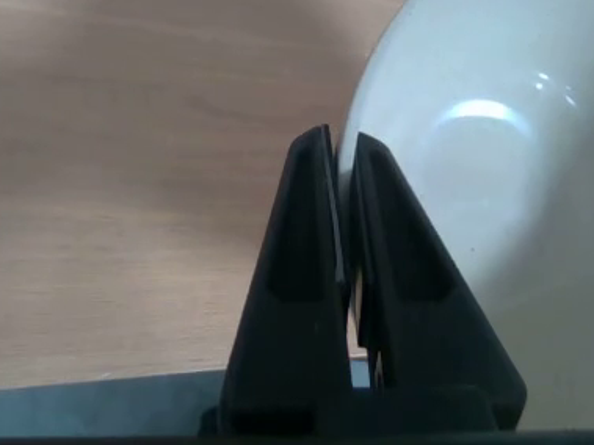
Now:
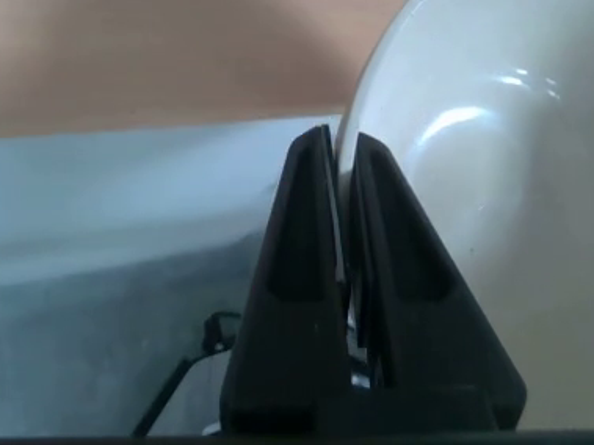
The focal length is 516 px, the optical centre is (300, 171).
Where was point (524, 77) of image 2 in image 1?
moved
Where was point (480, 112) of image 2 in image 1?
moved
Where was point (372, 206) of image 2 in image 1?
on the gripper
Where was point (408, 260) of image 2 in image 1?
on the gripper
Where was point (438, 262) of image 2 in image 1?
on the gripper
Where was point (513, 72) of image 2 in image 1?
moved
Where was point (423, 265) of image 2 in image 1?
on the gripper
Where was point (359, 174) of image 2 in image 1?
on the gripper
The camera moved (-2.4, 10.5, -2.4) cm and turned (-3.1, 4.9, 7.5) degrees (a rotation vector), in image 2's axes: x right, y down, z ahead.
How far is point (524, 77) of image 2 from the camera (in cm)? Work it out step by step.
In image 1: it moved, so can't triangulate
Depth by eye: about 16.3 cm
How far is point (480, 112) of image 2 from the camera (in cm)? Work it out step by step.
In image 1: it moved, so can't triangulate
Depth by eye: about 16.6 cm
